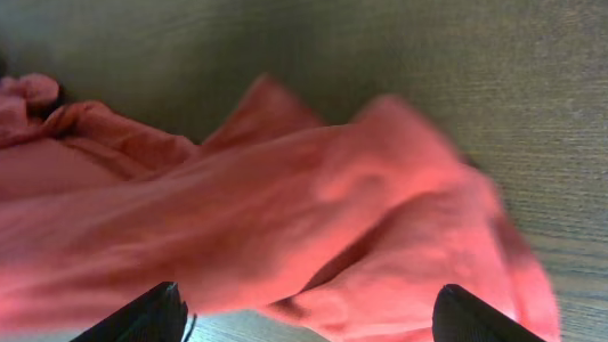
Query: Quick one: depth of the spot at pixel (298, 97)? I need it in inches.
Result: 10.2 inches
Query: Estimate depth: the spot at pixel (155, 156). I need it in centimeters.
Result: 31.6 centimeters
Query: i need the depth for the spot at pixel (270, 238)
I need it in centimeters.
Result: 20.8 centimeters
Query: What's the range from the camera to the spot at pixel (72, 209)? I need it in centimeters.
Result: 22.2 centimeters
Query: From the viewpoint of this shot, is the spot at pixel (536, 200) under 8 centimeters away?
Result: no
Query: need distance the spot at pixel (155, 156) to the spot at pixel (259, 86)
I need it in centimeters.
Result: 11.4 centimeters
